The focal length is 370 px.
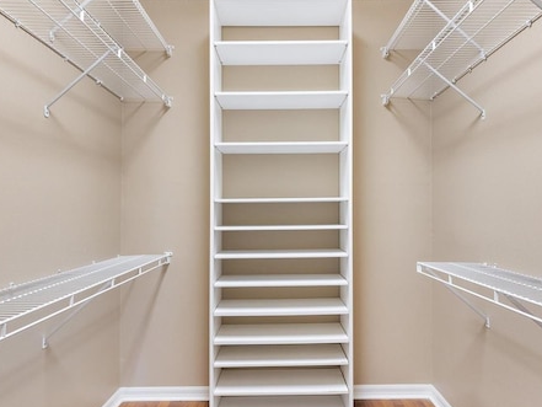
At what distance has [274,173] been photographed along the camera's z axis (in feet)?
7.64

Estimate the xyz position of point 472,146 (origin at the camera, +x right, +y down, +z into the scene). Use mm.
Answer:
(997, -277, 1846)

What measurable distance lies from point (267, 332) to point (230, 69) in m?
1.60

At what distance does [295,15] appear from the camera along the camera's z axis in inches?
88.0

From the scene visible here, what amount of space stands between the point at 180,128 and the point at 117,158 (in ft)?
1.37

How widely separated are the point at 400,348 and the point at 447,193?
100 centimetres

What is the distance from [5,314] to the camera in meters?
0.96

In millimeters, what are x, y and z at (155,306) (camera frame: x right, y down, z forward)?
(-714, 641, 2299)

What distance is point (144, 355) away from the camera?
2.28 meters

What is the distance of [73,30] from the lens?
5.64 feet

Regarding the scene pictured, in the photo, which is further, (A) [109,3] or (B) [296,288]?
(B) [296,288]

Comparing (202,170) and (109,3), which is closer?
(109,3)

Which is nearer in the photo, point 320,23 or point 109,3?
point 109,3

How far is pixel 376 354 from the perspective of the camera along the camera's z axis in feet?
7.51

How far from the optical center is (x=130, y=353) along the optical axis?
7.50ft

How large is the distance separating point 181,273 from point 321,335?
3.05 ft

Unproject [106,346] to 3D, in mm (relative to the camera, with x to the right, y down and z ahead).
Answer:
(-940, 817, 2117)

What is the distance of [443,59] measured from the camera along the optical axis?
6.33 feet

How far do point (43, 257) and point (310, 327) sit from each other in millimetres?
1419

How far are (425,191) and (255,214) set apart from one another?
1090 millimetres

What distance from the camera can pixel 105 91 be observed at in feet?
7.05
